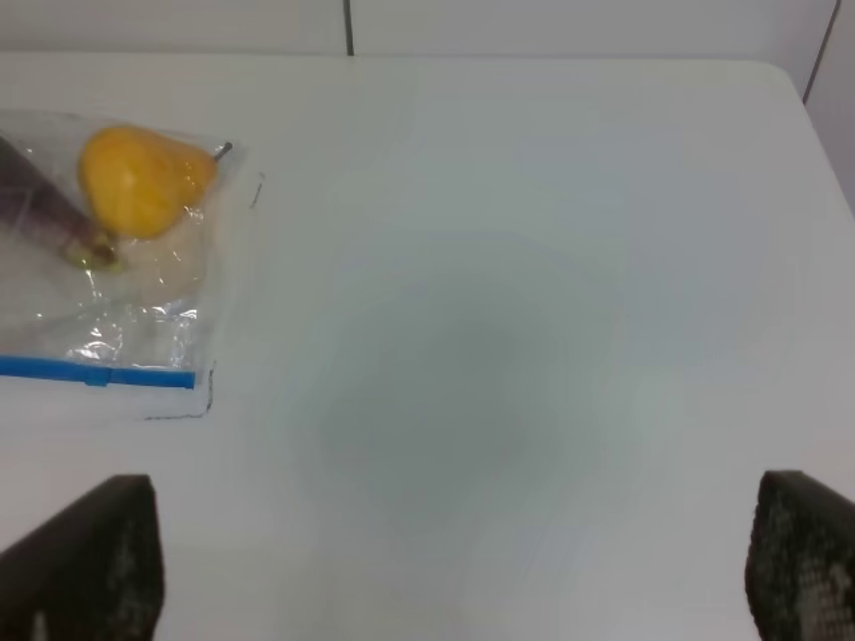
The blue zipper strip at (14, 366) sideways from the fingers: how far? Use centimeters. Roughly 22.5 cm left for the blue zipper strip at (14, 366).
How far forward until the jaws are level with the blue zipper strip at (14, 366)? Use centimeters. 32.0 cm from the fingertips.
